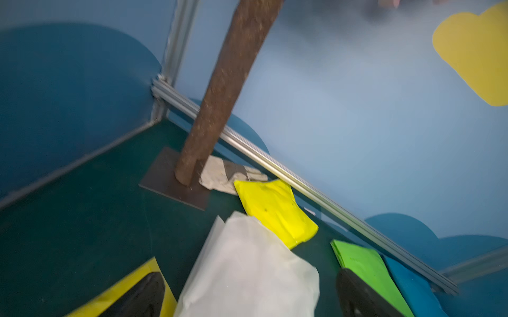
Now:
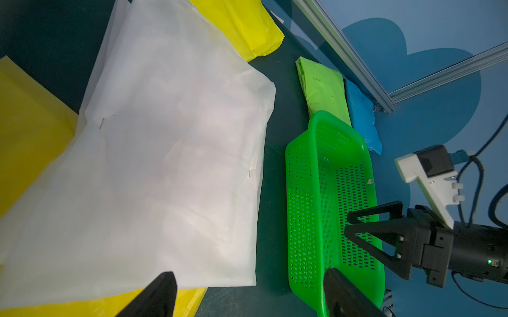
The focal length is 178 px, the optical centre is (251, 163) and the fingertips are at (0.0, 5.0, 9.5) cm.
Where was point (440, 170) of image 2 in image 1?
out of view
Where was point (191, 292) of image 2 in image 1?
out of view
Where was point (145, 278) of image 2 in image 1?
out of view
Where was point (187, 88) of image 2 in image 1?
[250, 276]
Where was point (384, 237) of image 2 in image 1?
out of view
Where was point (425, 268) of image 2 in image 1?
out of view
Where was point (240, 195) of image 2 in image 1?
out of view
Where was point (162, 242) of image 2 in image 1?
out of view
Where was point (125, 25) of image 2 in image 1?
[219, 236]
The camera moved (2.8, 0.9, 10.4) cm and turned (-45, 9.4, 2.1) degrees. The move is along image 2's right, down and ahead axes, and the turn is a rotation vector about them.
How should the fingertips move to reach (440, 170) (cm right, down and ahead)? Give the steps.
Match in image 1: out of view, so can't triangulate
Depth: about 20.2 cm
Right of the camera: about 21.6 cm
Down from the camera: about 0.7 cm
From the fingertips = (right, down, depth) - fingertips = (21.6, 0.7, 20.2) - (0.0, 5.0, 9.5) = (21.6, -4.3, 10.7) cm
Between the fingers? no
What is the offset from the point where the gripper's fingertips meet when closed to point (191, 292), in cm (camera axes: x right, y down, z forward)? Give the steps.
Match in image 1: out of view, so can't triangulate
Depth: about 22.6 cm
Right of the camera: about -7.7 cm
Down from the camera: about 15.3 cm
From the fingertips = (right, down, depth) - fingertips = (-7.7, 15.3, 22.6) - (0.0, 5.0, 9.5) = (-7.7, 10.3, 13.1) cm
Between the fingers? no
